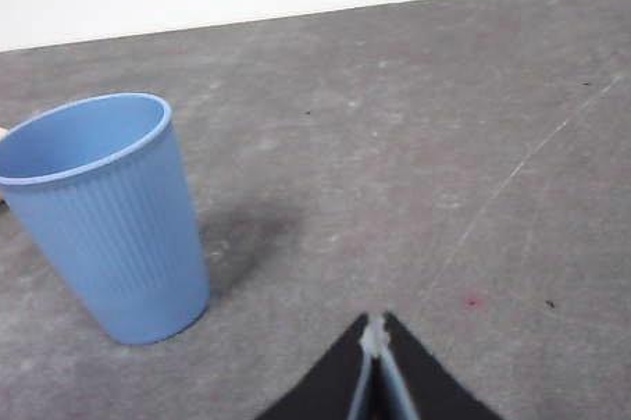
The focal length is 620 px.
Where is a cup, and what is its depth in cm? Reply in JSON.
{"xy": [89, 174], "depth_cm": 25.1}
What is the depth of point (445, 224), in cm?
35.8
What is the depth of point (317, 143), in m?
0.47
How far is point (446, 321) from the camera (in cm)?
29.4
